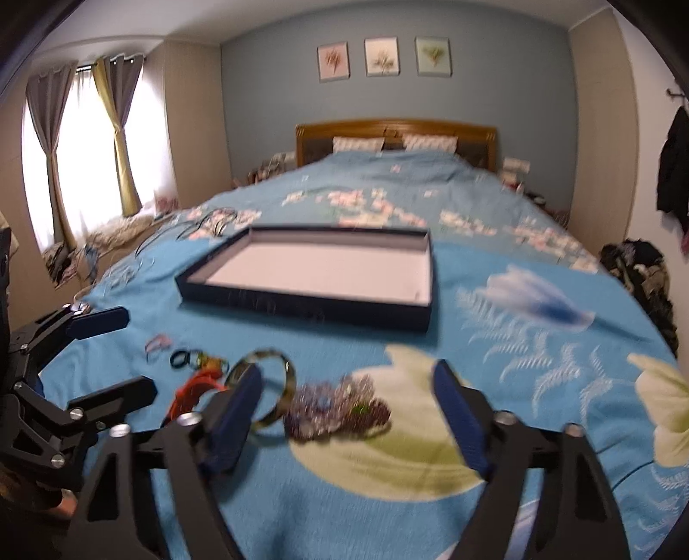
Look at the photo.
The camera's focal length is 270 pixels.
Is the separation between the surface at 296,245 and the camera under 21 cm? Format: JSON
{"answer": false}
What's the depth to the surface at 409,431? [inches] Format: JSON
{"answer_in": 5.9}
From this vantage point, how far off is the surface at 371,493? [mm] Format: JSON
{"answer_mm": 118}
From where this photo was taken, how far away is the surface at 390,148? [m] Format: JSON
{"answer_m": 1.929}
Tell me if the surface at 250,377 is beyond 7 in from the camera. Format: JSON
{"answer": false}
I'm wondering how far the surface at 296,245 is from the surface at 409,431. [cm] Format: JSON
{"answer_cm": 33.3}
